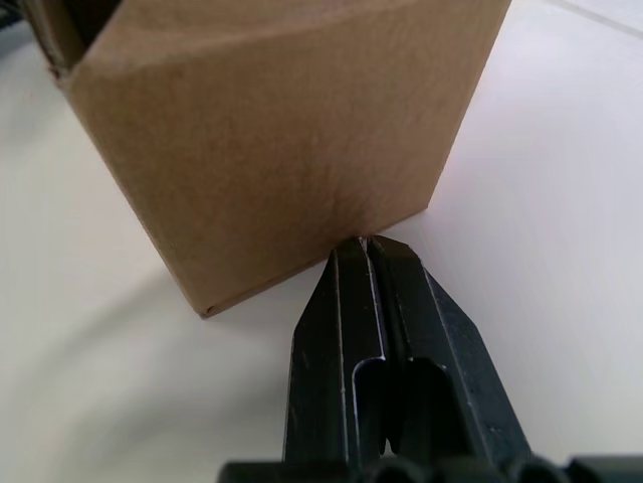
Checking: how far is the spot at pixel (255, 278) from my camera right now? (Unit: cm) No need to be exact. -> 9
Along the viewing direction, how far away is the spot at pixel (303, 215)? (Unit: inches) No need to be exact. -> 3
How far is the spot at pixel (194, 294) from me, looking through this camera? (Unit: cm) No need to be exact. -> 9
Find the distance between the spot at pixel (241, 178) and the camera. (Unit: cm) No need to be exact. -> 7
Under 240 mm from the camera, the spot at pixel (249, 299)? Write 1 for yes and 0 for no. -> 1
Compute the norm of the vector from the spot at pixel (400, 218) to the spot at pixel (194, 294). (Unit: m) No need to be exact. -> 0.06
